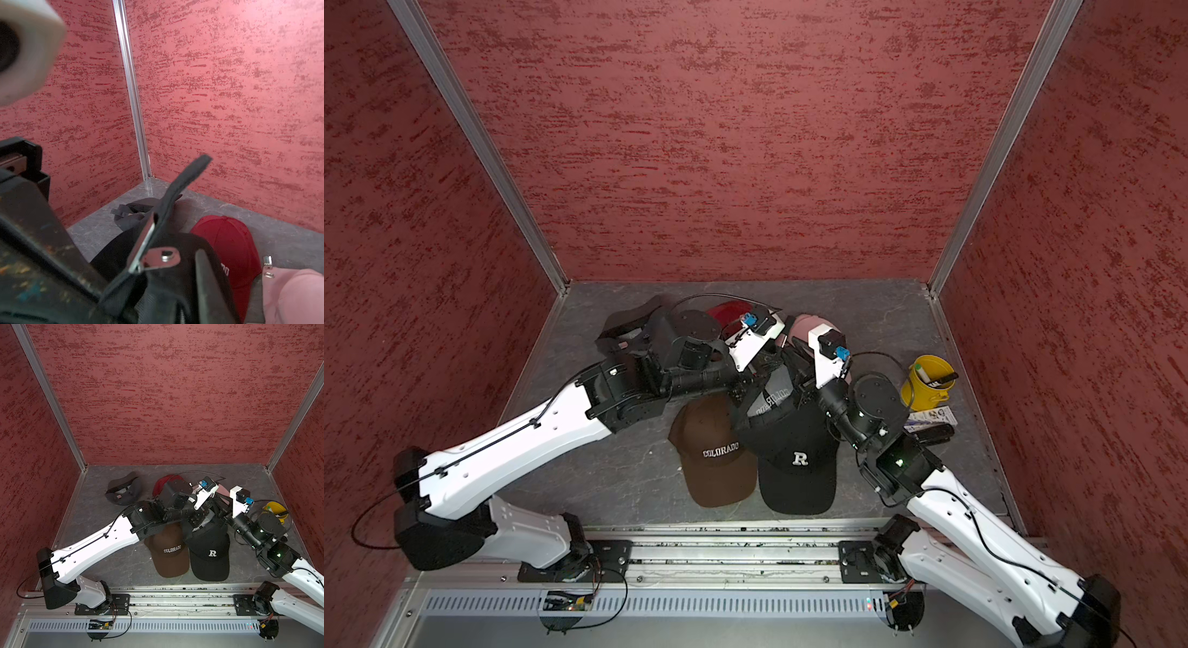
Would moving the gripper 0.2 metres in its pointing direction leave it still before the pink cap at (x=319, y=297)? nope
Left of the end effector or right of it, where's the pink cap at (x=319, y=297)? Looks like right.
